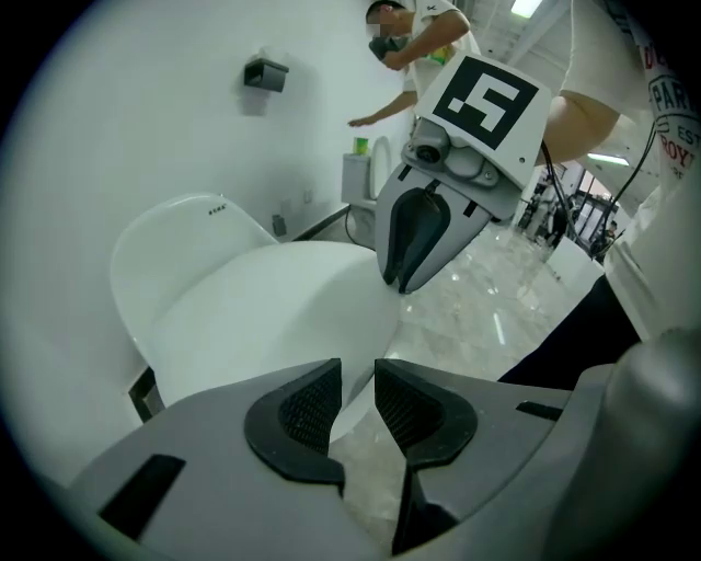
- the spot at pixel (311, 146) distance to camera: 36.1 in
- the spot at pixel (326, 183) distance from lens: 49.6 in
- the spot at pixel (297, 207) distance from lens: 41.5 in
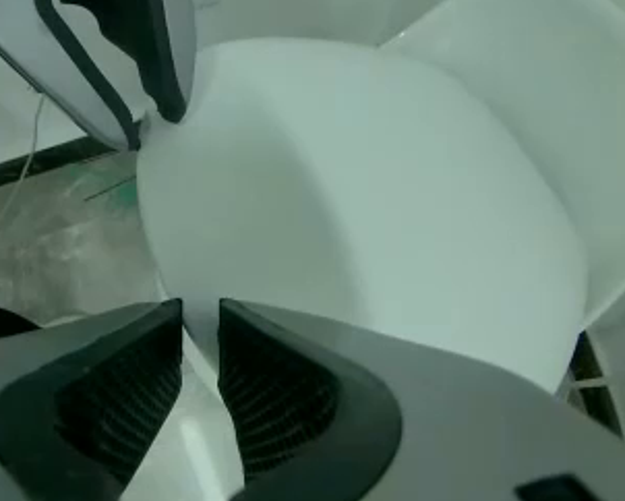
- the spot at pixel (34, 143) distance to camera: 19.7 in
- the spot at pixel (385, 34) distance from lens: 33.4 in
- the spot at pixel (181, 27) distance from lens: 4.3 in
